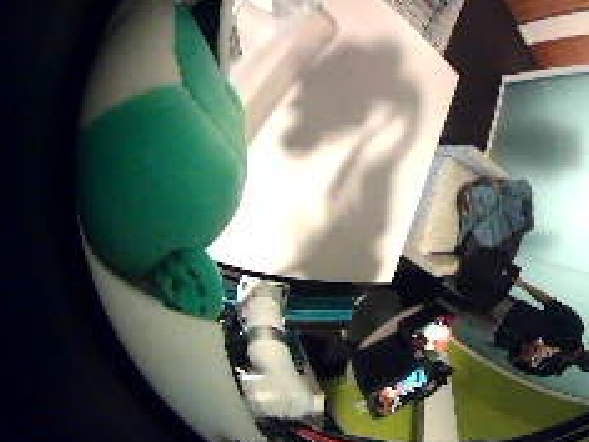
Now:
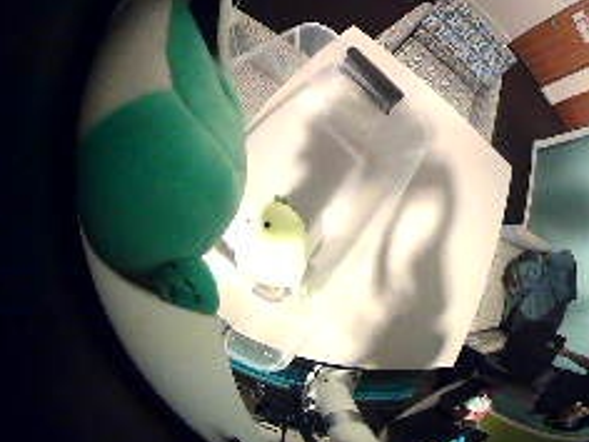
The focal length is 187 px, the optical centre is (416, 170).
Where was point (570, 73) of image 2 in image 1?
[550, 17]
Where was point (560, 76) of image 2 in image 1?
[539, 18]
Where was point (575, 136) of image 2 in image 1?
[546, 74]
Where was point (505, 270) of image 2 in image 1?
[459, 193]
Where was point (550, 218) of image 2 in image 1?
[513, 151]
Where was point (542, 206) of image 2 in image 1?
[506, 138]
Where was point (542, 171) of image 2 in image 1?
[509, 104]
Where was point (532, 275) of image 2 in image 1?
[487, 201]
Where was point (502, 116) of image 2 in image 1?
[471, 44]
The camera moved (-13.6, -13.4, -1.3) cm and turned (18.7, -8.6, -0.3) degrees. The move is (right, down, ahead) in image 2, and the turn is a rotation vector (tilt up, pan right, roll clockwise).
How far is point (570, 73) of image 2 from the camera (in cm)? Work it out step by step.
Match in image 1: (550, 17)
Lens distortion: too large to triangulate
Estimated depth: about 294.9 cm
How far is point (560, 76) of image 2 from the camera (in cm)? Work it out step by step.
Match in image 1: (539, 18)
Lens distortion: too large to triangulate
Estimated depth: about 312.5 cm
